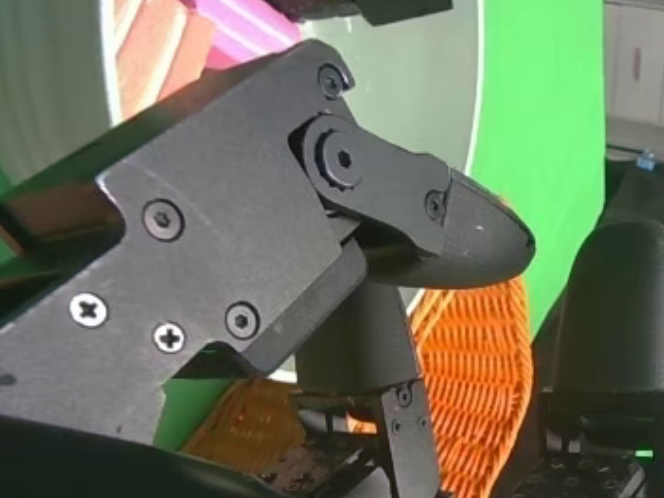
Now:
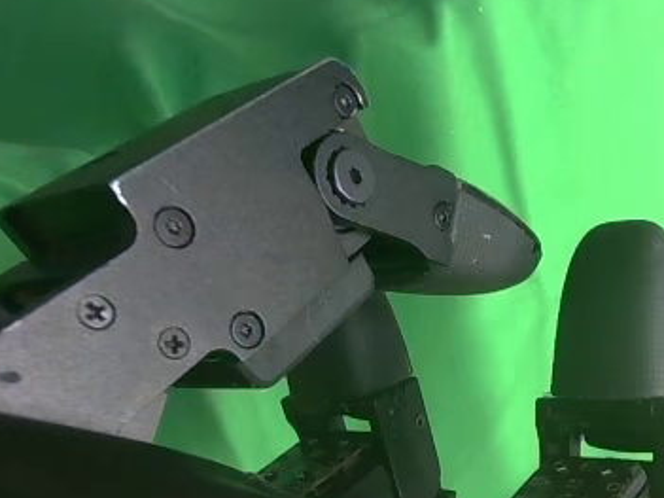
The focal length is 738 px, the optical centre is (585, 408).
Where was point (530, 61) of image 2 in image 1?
out of view
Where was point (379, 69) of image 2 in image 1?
out of view
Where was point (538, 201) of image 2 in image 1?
out of view
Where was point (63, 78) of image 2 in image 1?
out of view
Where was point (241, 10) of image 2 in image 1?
out of view
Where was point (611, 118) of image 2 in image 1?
out of view
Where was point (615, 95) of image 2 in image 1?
out of view
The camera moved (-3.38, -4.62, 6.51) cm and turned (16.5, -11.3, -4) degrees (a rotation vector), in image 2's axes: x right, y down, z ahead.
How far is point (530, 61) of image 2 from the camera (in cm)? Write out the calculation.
Match in image 1: out of view, so can't triangulate
Depth ≈ 26.4 cm
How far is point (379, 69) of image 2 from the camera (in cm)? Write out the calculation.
Match in image 1: out of view, so can't triangulate
Depth ≈ 20.5 cm
